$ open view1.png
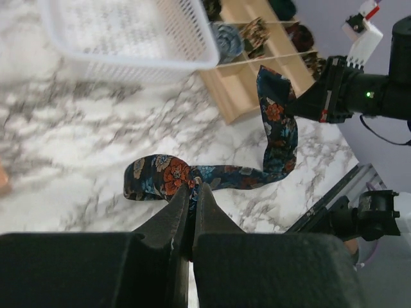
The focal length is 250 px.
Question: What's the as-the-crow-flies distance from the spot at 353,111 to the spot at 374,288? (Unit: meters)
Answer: I get 0.47 metres.

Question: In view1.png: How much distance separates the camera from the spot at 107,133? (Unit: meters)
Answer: Maybe 0.40 metres.

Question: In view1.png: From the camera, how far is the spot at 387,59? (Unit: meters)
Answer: Somewhere near 0.66 metres.

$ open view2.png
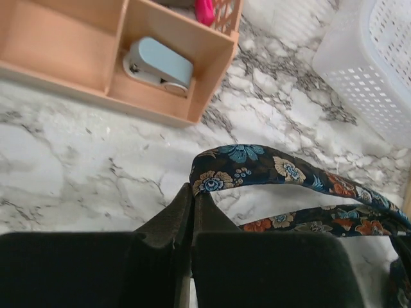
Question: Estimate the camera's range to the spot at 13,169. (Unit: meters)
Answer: Roughly 0.21 metres.

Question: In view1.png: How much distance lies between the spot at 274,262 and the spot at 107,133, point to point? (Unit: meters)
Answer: My estimate is 0.41 metres.

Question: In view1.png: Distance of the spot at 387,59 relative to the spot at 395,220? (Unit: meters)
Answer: That's roughly 0.44 metres.

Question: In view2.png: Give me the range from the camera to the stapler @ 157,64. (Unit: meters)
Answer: Approximately 0.21 metres.

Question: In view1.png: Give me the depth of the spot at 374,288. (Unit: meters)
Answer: Its depth is about 0.59 metres.

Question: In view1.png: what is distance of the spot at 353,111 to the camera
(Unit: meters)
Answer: Approximately 0.37 metres.

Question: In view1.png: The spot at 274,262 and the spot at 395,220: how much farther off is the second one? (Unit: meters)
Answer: Something like 0.43 metres.

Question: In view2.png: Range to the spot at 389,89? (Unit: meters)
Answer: Roughly 0.24 metres.

